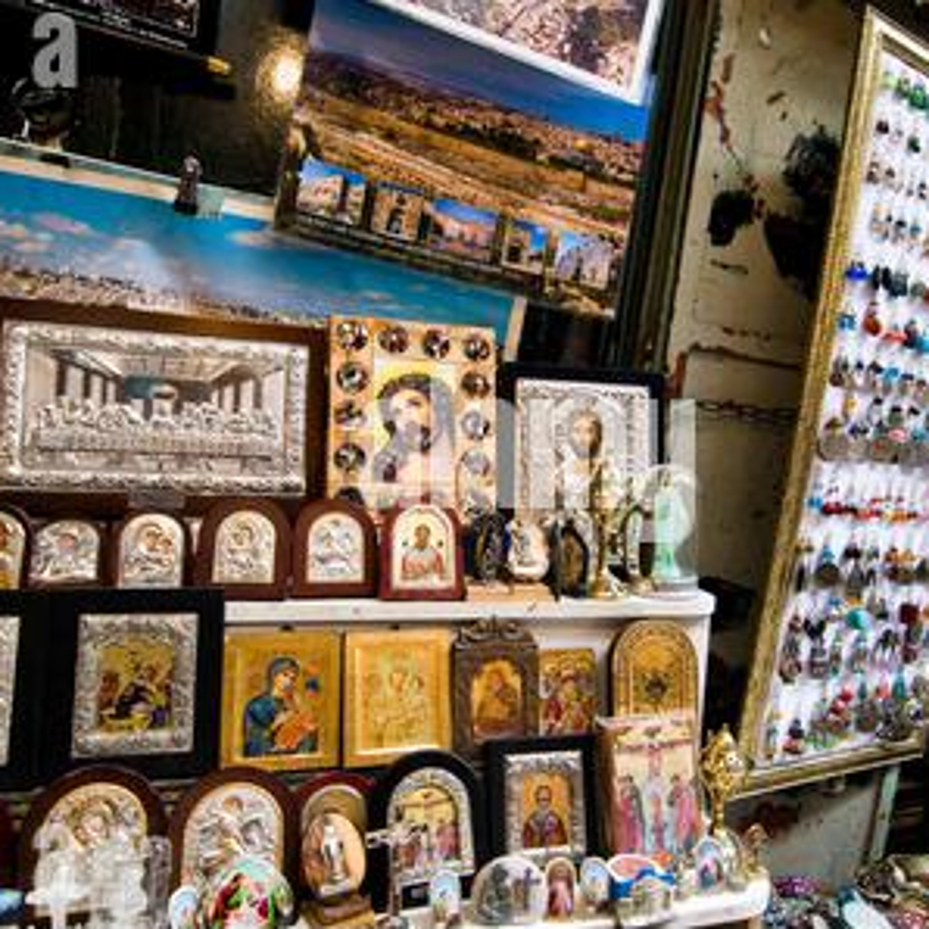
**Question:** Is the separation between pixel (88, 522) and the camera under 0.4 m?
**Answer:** No

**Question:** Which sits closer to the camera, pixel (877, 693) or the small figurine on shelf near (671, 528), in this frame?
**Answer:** small figurine on shelf near (671, 528)

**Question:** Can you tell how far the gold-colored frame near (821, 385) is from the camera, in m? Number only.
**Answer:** 1.036

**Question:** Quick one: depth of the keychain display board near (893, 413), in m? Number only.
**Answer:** 1.127

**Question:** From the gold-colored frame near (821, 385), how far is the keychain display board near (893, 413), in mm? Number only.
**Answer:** 150

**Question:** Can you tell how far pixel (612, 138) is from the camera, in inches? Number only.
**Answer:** 38.6

